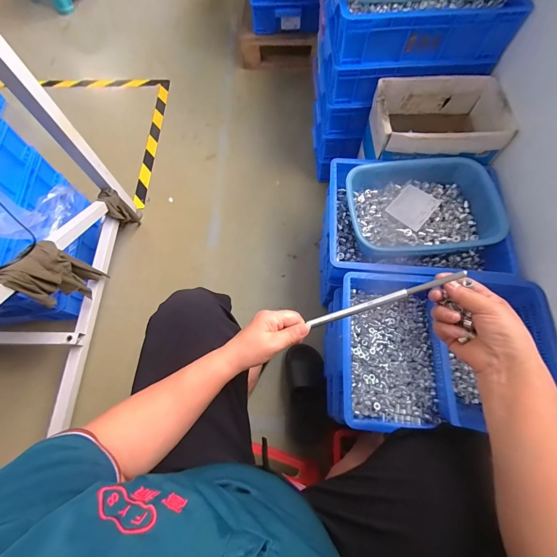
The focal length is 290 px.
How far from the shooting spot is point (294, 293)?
3.164 ft

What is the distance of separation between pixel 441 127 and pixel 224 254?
2.563 feet

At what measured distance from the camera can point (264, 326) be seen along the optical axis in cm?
39.5

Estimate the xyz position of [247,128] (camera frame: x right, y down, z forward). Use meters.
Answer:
(-0.133, -0.640, 1.224)

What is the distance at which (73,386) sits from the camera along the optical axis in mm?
704

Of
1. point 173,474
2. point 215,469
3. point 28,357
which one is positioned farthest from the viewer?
point 28,357

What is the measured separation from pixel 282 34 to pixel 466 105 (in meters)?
0.92

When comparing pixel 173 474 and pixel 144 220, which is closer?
pixel 173 474

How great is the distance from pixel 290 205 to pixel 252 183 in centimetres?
18.2

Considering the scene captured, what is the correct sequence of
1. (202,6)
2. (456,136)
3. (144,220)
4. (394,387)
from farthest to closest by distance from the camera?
(202,6), (144,220), (456,136), (394,387)

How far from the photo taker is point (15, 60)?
1.874 ft

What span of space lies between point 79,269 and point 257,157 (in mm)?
771

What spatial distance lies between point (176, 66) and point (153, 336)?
1448 mm

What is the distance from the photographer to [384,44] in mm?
682

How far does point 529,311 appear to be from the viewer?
60.1cm

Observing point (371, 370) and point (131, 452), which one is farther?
point (371, 370)

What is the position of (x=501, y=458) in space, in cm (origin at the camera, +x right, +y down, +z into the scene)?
(22.2, 18.0, 28.6)

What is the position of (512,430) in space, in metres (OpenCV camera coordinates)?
(0.231, 0.150, 0.283)

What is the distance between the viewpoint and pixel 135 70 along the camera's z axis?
1556 millimetres

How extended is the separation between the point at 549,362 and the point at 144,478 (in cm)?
70.7

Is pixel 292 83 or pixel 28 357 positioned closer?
pixel 28 357

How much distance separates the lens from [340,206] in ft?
2.55

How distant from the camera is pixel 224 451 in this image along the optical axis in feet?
1.44
